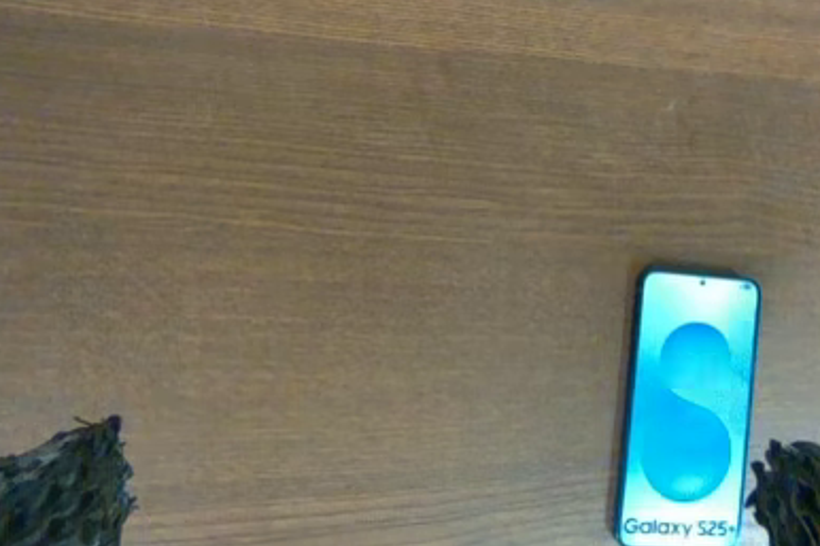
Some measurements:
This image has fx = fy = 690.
The forward distance from the fingertips along the gripper's axis to the phone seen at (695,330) is 0.260 meters.
To bring the tool in line with the phone, nudge it right.
